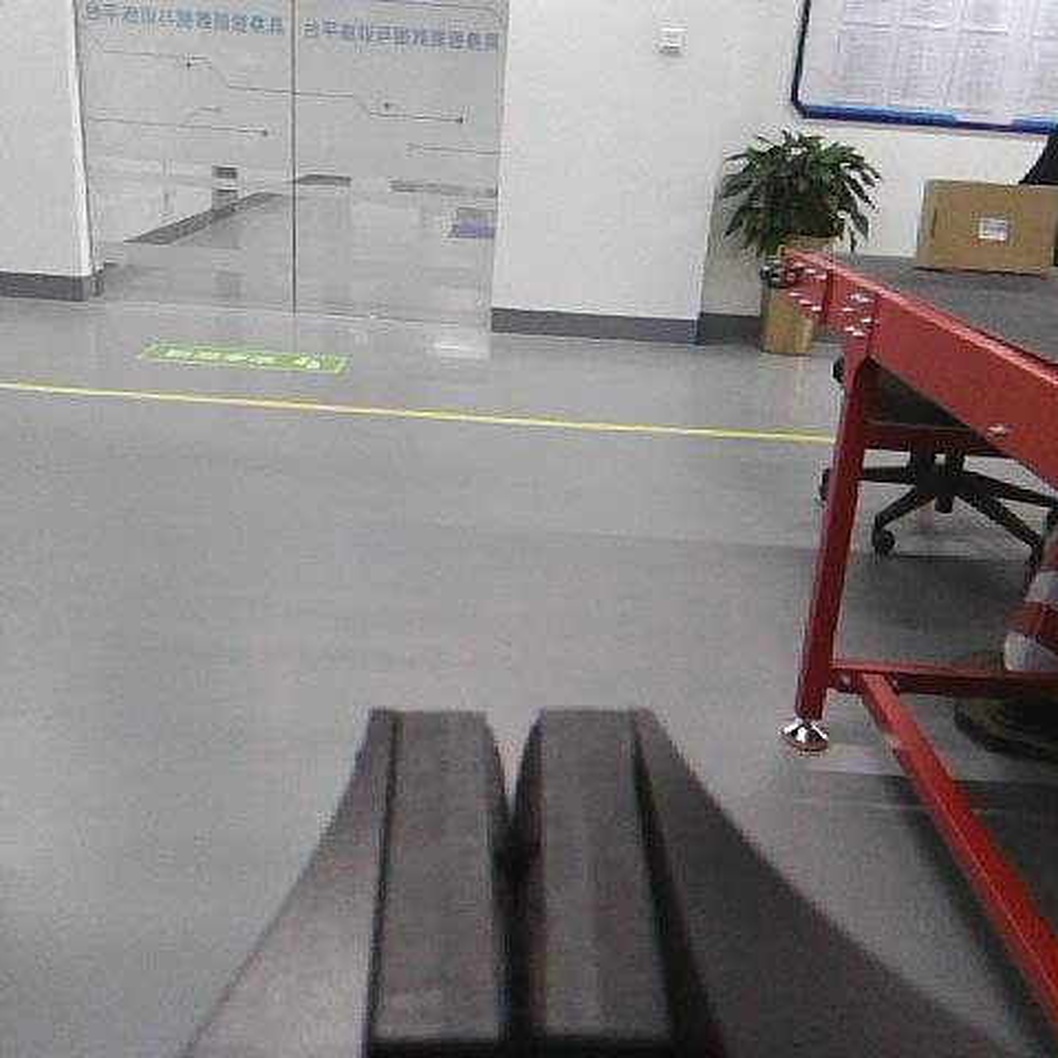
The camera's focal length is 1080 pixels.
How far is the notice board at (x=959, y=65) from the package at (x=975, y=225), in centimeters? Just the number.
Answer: 347.4
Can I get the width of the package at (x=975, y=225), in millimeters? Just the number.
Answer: 144
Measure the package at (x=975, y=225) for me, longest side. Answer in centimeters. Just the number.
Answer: 23.1
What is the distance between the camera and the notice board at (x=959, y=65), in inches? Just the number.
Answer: 189.7
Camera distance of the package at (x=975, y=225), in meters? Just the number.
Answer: 1.884
